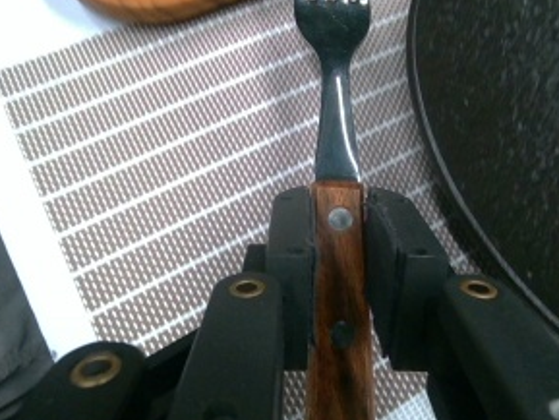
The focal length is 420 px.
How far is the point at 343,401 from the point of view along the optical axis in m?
0.086

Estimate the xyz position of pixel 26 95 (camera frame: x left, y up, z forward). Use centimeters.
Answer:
(8.0, 3.6, 13.7)

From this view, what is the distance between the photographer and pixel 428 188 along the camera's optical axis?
134mm

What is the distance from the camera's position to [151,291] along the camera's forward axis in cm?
12.0

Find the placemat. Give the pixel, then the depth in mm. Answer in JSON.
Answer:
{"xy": [136, 146], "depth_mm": 134}

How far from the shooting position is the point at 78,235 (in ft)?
0.406

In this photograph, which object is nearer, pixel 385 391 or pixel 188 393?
pixel 188 393

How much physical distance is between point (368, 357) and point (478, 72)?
98 mm

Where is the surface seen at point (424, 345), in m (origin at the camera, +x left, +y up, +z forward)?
(-0.028, -0.026, 0.078)

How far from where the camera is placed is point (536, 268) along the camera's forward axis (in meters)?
0.107

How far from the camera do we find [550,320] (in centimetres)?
10.2

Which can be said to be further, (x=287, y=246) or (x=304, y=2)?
(x=304, y=2)

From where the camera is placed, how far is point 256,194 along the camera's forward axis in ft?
0.429

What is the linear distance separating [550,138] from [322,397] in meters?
0.109

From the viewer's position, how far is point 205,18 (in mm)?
152

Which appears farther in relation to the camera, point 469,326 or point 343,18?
point 343,18

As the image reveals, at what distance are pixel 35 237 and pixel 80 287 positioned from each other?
20 millimetres

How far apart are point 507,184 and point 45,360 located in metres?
0.237
